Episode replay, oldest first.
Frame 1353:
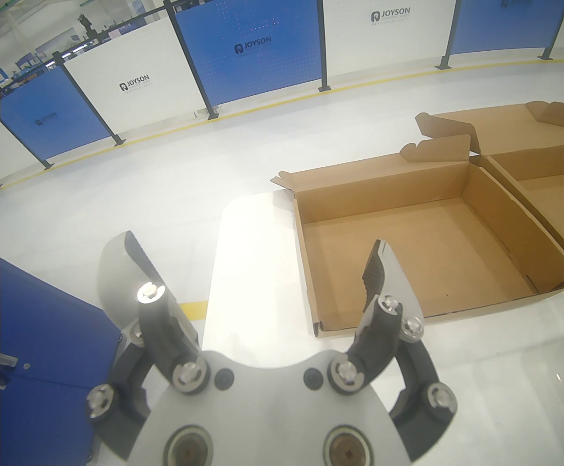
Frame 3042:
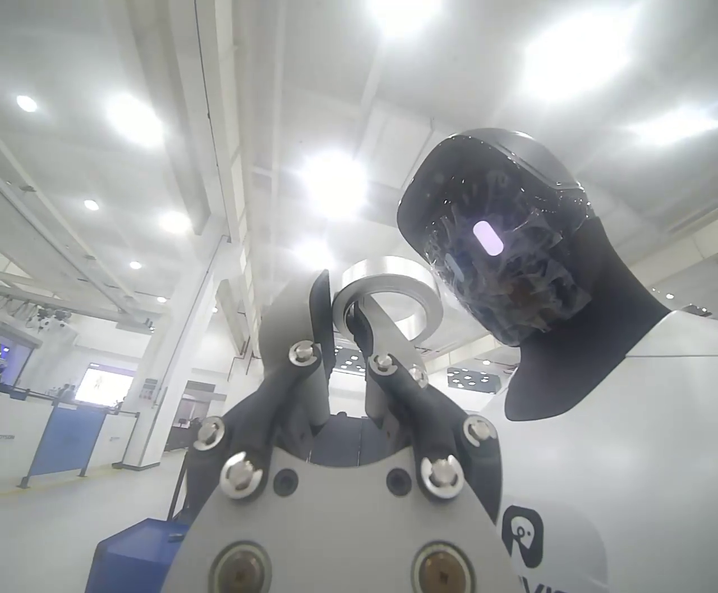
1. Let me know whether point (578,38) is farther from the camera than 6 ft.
yes
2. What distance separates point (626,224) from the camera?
about 16.2 ft
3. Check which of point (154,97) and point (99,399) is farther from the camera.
point (99,399)
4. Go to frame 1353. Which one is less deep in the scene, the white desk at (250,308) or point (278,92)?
the white desk at (250,308)
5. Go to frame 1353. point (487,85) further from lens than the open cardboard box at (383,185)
yes
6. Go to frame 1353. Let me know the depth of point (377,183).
about 1.2 ft
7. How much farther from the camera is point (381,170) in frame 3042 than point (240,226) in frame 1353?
15.6 ft
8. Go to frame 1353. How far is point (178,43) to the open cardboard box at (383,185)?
about 9.9 ft
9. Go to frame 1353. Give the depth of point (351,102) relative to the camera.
about 7.6 ft
